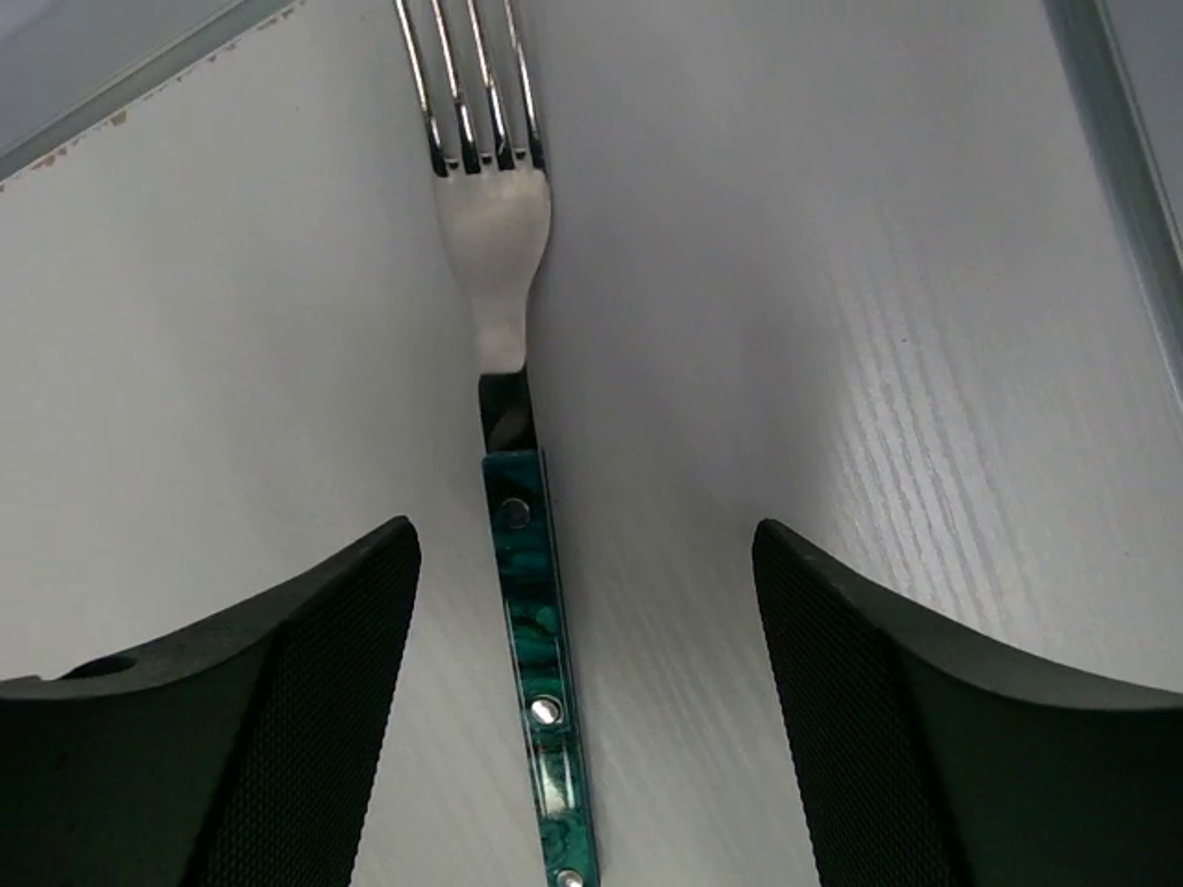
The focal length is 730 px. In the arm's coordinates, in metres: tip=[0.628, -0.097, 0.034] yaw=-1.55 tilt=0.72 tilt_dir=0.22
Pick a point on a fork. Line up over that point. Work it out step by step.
Fork: at (509, 461)
Going straight down, the gripper lands at: (591, 513)
Offset right in the picture ≈ -0.015 m
Offset up in the picture ≈ 0.014 m
Picture right, in the arm's axes = (cos(yaw), sin(yaw)) = (cos(-1.55), sin(-1.55)) = (0.021, -1.000)
Picture up, in the arm's axes = (-sin(yaw), cos(yaw)) = (1.000, 0.021)
Move = offset right × picture right + offset up × picture up = -0.015 × (0.021, -1.000) + 0.014 × (1.000, 0.021) = (0.014, 0.015) m
Goal = tip + move = (0.628, -0.097) + (0.014, 0.015) = (0.642, -0.082) m
Distance to move = √(0.014² + 0.015²) = 0.021 m
Lined up already (within 0.02 m)? 0.021 ≥ 0.02, so no
